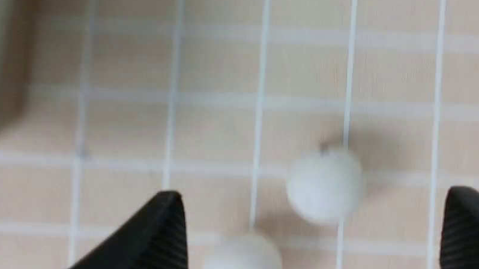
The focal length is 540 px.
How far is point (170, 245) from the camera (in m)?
0.105
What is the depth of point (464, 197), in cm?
10.7
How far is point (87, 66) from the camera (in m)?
0.305
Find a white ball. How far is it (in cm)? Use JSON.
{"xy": [242, 264], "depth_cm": 27.9}
